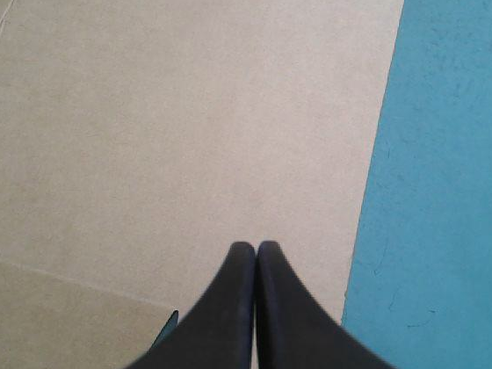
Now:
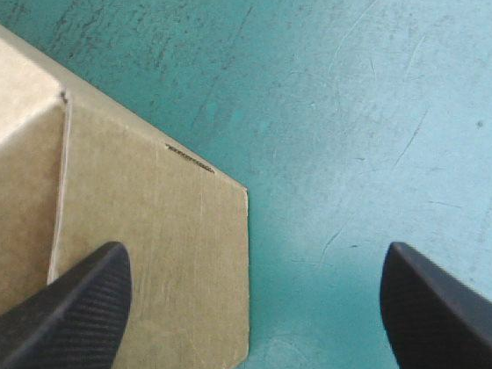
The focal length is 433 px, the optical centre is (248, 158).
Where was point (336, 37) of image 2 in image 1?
out of view
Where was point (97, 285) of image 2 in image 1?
on the gripper
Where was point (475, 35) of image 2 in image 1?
out of view
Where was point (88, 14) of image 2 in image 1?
out of view
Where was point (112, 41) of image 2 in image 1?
out of view
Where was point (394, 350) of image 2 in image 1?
on the gripper
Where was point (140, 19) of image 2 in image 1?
out of view
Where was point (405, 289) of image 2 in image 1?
on the gripper
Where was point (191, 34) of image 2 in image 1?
out of view
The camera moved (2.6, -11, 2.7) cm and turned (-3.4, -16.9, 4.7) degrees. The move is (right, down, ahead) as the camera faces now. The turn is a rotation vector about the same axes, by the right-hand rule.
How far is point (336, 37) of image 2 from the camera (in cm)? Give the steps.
In image 1: out of view, so can't triangulate
Estimated depth ≈ 30.2 cm
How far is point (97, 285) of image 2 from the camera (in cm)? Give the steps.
In image 1: it moves with the camera, so can't triangulate
Estimated depth ≈ 9.8 cm
